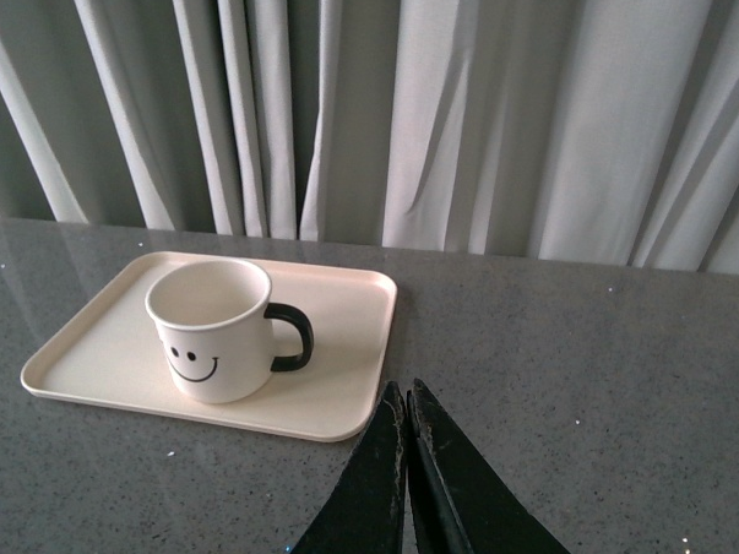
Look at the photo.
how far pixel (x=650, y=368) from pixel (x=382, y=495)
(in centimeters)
44.7 centimeters
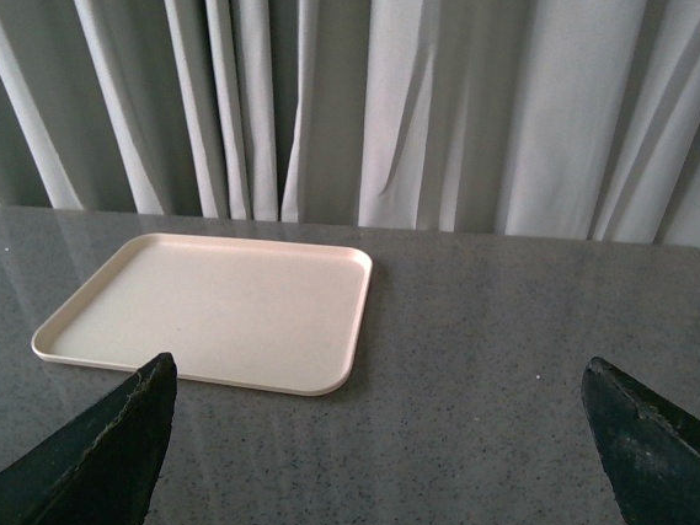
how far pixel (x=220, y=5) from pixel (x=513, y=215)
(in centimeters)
41.8 centimeters
